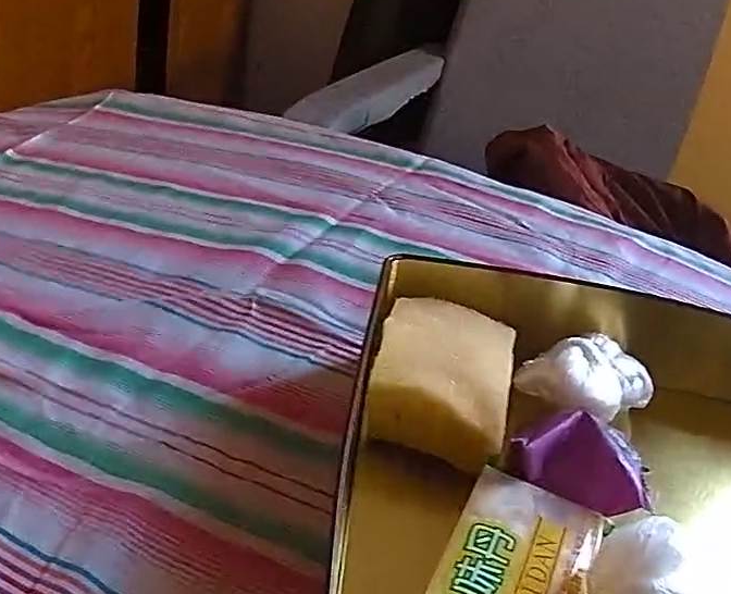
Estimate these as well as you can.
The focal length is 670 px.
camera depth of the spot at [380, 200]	18.6 in.
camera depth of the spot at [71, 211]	17.1 in.
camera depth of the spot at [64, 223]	16.4 in.
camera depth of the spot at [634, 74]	35.6 in.
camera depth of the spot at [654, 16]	34.4 in.
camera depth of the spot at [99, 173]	19.2 in.
